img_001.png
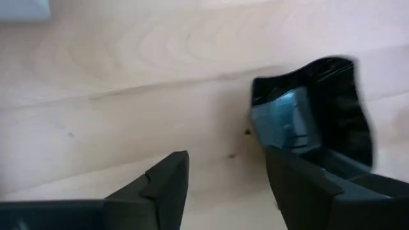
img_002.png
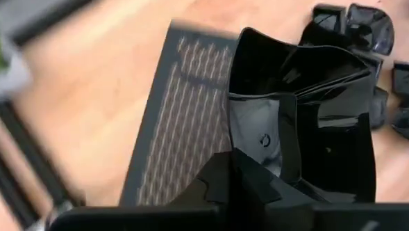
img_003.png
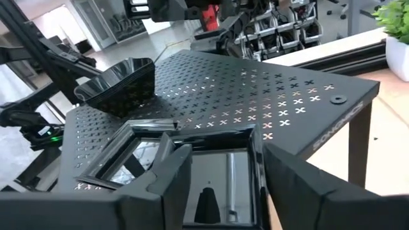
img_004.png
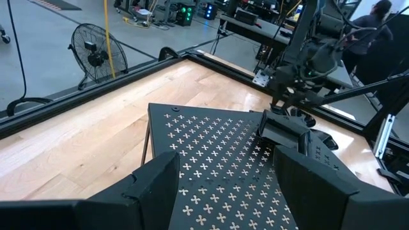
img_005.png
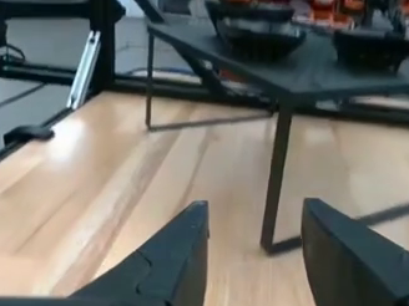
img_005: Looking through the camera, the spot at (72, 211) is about 38.4 centimeters away.
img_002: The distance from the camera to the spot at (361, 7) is 42.2 centimeters.
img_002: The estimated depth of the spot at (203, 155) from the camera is 22.5 centimeters.
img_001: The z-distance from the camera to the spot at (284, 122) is 12.2 centimeters.
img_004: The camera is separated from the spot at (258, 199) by 17.6 centimeters.
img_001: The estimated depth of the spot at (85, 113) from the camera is 12.8 centimeters.
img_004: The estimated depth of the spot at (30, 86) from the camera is 174.3 centimeters.
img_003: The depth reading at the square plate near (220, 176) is 11.7 centimeters.
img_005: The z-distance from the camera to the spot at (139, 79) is 76.9 centimeters.
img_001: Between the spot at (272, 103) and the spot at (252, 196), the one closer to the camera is the spot at (272, 103).
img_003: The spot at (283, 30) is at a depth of 177.7 centimeters.
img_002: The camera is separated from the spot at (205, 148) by 22.7 centimeters.
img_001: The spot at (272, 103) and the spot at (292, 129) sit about 2.0 centimeters from each other.
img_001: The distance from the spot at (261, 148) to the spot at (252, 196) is 3.8 centimeters.
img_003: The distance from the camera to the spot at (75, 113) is 31.1 centimeters.
